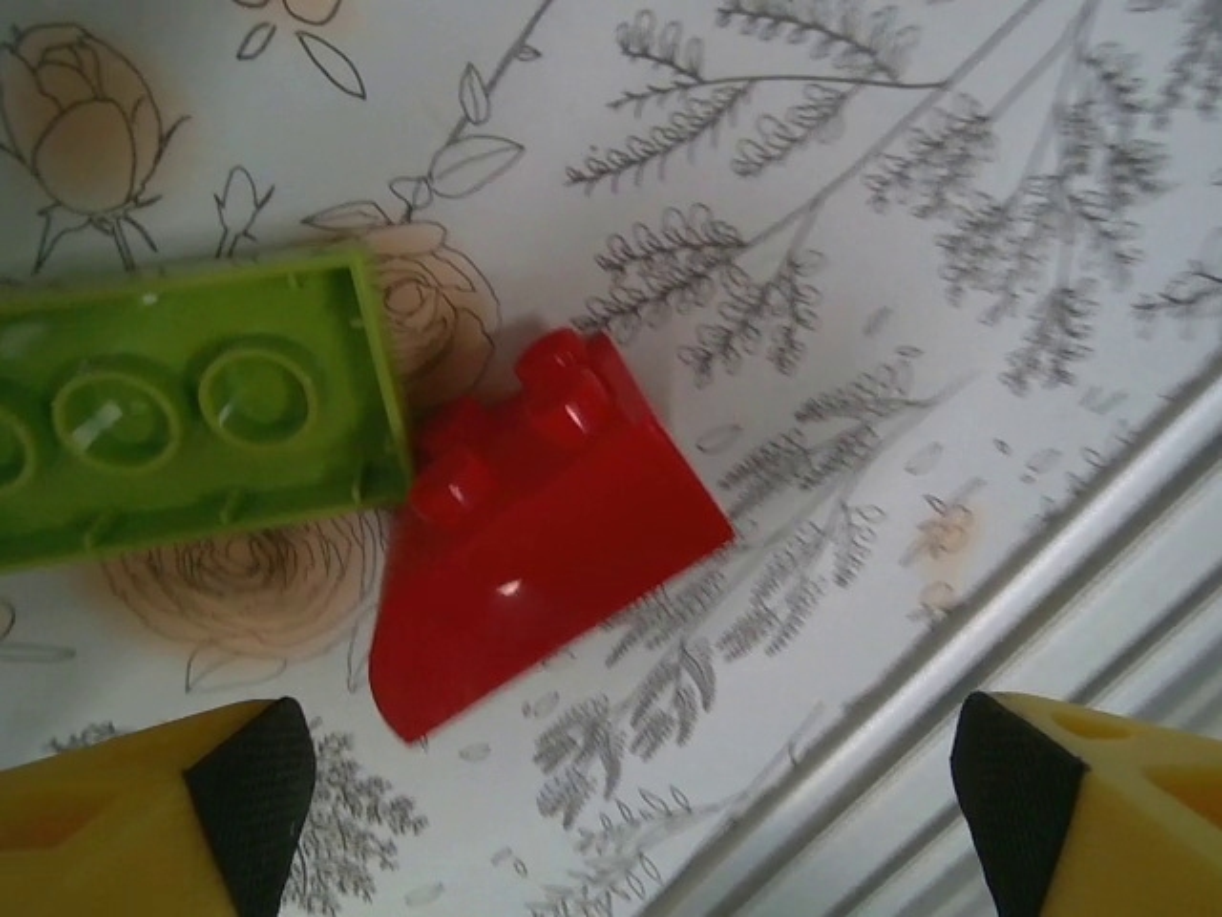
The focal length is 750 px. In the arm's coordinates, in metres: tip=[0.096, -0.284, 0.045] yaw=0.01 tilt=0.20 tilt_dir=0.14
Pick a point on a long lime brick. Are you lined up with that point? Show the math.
Long lime brick: pixel (189, 411)
Where the gripper would land: (590, 587)
Error right in the picture ~ -0.050 m
Error up in the picture ~ 0.039 m
Picture right, in the arm's axes = (cos(yaw), sin(yaw)) = (cos(0.01), sin(0.01)) = (1.000, 0.010)
Picture up, in the arm's axes = (-sin(yaw), cos(yaw)) = (-0.010, 1.000)
Move = error right * picture right + error up * picture up = -0.050 * (1.000, 0.010) + 0.039 * (-0.010, 1.000) = (-0.050, 0.038) m
Target = tip + move = (0.096, -0.284) + (-0.050, 0.038) = (0.046, -0.246) m
Length of the move = sqrt((-0.050)**2 + 0.038**2) = 0.063 m
Lined up (within 0.02 m)? 0.063 >= 0.02, so no
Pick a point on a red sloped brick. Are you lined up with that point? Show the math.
Red sloped brick: pixel (545, 526)
Where the gripper would land: (590, 587)
Error right in the picture ~ -0.009 m
Error up in the picture ~ 0.030 m
Picture right, in the arm's axes = (cos(yaw), sin(yaw)) = (cos(0.01), sin(0.01)) = (1.000, 0.010)
Picture up, in the arm's axes = (-sin(yaw), cos(yaw)) = (-0.010, 1.000)
Move = error right * picture right + error up * picture up = -0.009 * (1.000, 0.010) + 0.030 * (-0.010, 1.000) = (-0.009, 0.030) m
Target = tip + move = (0.096, -0.284) + (-0.009, 0.030) = (0.087, -0.254) m
Length of the move = sqrt((-0.009)**2 + 0.030**2) = 0.031 m
Lined up (within 0.02 m)? 0.031 >= 0.02, so no
